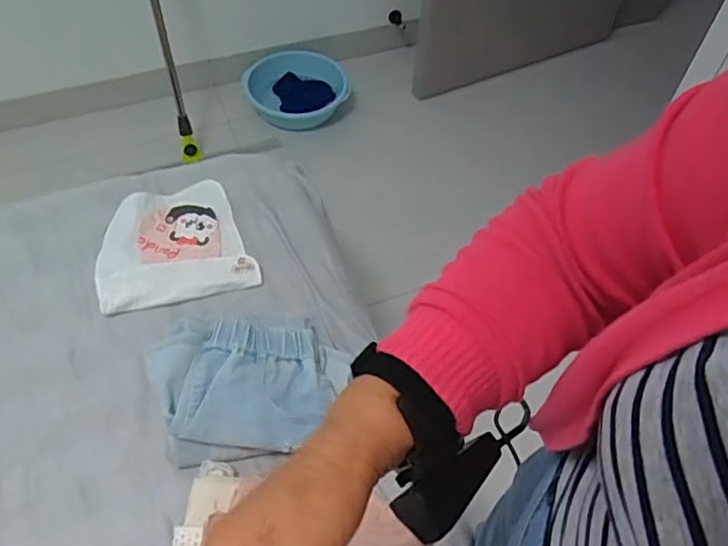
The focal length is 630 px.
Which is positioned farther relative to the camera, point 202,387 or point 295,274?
point 295,274

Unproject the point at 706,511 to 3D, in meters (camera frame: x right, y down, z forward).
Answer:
(0.116, 0.080, 0.211)

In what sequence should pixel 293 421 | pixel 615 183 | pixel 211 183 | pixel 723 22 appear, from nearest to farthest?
pixel 615 183 → pixel 293 421 → pixel 211 183 → pixel 723 22

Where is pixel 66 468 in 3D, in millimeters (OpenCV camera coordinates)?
(-367, 241, 773)

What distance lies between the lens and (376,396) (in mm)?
328

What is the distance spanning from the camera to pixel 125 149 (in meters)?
1.81

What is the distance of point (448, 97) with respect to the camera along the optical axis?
2.32 meters

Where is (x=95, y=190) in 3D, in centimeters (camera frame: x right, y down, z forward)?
(-42.5, -13.0, 99.3)

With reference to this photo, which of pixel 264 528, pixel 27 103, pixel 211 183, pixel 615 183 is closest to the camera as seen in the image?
pixel 264 528

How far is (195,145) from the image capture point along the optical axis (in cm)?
175.1

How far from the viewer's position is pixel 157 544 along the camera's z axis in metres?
0.72

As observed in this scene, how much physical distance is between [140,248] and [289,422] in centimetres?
38.5

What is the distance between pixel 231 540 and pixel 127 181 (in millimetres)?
855

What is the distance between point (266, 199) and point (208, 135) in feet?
3.12

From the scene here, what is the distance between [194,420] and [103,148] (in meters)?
1.31

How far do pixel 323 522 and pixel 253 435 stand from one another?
0.47 m

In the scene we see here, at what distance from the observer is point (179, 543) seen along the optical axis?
2.297ft

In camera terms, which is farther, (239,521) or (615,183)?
(615,183)

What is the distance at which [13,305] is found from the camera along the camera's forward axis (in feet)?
2.93

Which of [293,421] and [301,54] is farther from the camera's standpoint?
[301,54]

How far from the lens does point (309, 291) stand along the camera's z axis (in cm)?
92.5

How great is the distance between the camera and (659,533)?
0.22 metres

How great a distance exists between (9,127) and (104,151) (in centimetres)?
25.0
